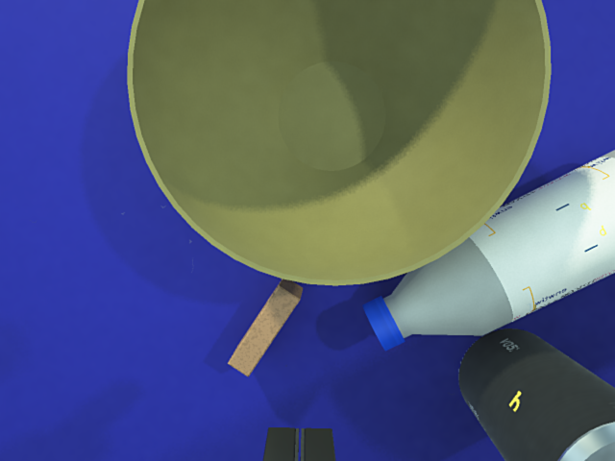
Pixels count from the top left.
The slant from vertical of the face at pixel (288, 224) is 35°.
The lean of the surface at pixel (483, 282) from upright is 79°.
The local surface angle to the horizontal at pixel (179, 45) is 69°.
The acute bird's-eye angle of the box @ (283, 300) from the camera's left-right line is 57°.
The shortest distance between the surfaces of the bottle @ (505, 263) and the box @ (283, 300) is 38 millimetres.
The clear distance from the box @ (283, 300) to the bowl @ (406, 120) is 35 millimetres.
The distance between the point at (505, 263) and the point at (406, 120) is 104 millimetres.
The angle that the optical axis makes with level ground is 84°.
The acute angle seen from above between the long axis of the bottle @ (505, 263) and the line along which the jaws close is 29°.
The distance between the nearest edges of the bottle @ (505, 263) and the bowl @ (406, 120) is 22 millimetres.
